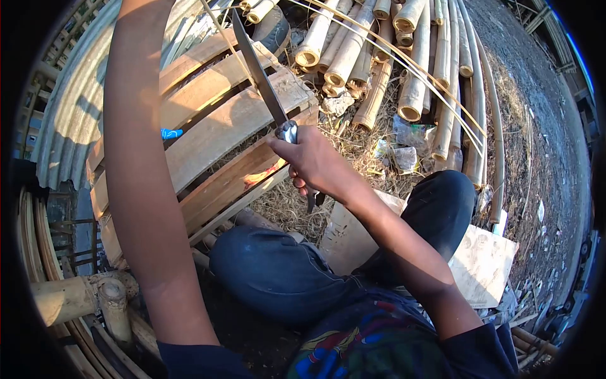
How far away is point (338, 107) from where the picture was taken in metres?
0.68

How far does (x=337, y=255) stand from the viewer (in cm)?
67.0

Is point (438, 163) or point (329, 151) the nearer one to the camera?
point (329, 151)

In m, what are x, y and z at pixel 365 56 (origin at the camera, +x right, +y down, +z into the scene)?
(0.228, -0.532, 0.641)

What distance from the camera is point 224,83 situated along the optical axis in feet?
1.01

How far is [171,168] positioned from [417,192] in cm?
47.6

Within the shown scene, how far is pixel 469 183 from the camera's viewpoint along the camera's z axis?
0.927ft

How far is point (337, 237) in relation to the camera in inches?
26.38

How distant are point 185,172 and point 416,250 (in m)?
0.37

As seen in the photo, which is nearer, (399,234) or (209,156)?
(399,234)

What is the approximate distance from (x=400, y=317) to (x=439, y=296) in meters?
0.12

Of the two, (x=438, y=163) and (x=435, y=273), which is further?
(x=438, y=163)

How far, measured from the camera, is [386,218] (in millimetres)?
217

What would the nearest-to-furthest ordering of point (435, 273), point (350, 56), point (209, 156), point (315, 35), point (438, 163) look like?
1. point (435, 273)
2. point (209, 156)
3. point (315, 35)
4. point (350, 56)
5. point (438, 163)

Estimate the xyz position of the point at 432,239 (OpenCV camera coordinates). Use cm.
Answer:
(24.1, 10.5, 31.5)

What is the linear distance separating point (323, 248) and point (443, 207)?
1.503 feet

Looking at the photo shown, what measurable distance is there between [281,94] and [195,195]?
0.23 metres

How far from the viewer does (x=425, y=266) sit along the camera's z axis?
0.709 feet

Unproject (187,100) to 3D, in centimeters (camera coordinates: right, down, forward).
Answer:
(-24.2, -16.8, 29.8)

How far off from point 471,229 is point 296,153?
2.954 feet

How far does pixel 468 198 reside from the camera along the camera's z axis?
0.908ft

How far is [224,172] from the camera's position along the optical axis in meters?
0.31

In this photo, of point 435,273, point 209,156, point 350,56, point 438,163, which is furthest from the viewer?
point 438,163
